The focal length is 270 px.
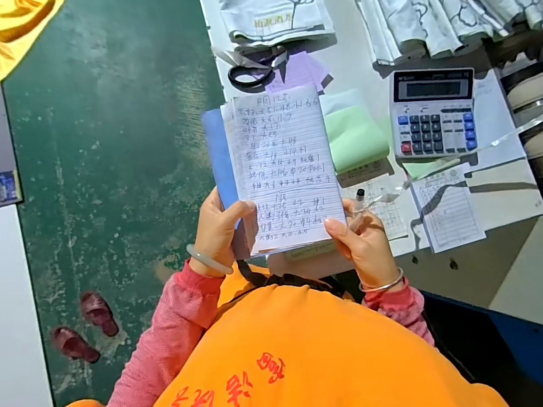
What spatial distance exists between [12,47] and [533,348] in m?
2.38

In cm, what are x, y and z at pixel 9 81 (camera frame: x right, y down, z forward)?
(-127.5, -59.3, 129.3)

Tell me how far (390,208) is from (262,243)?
279 millimetres

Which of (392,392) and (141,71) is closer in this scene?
(392,392)

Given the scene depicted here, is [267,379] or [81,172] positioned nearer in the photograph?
[267,379]

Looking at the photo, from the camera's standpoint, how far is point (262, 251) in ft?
1.16

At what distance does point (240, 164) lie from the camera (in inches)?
14.18

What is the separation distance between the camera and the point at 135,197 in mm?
1296

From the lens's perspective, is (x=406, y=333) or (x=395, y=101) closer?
(x=406, y=333)

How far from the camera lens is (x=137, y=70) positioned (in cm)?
138.3

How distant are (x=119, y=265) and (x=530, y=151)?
1488 millimetres

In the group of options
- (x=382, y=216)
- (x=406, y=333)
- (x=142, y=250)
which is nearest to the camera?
(x=406, y=333)

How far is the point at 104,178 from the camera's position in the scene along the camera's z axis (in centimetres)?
129.2

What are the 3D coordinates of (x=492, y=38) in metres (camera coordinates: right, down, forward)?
(0.444, -0.330, 0.531)

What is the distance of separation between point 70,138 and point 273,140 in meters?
1.38

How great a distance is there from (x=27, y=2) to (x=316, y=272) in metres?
1.94

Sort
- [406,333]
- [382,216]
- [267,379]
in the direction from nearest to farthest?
1. [267,379]
2. [406,333]
3. [382,216]

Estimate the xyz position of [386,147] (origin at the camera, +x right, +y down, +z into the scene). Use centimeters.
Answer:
(20.5, -10.0, 47.3)

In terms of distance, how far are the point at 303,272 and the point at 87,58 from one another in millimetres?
1590

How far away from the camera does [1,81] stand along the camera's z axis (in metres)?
1.29

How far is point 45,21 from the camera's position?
1356 mm

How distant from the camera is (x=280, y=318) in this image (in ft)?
0.85

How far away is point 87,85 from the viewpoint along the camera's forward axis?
1.34 m
